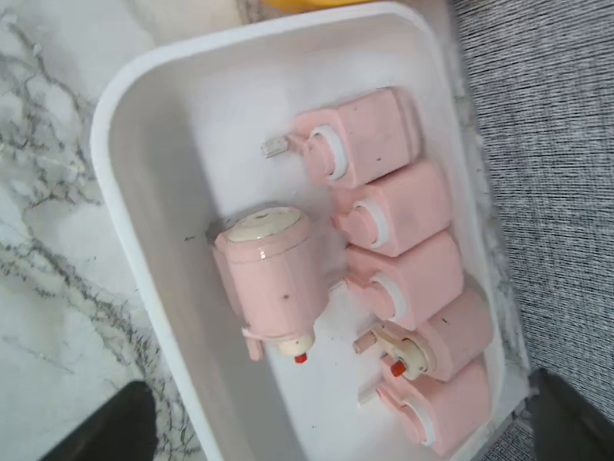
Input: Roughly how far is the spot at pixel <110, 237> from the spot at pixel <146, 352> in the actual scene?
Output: 3.1 inches
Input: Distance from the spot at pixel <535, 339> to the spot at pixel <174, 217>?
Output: 19.2 inches
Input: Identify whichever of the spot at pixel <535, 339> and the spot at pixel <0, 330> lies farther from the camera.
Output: the spot at pixel <535, 339>
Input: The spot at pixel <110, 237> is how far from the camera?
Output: 10.7 inches
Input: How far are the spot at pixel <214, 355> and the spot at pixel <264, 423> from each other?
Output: 2.9 inches
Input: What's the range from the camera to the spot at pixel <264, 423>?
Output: 13.3 inches
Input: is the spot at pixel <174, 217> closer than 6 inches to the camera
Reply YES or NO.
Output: NO
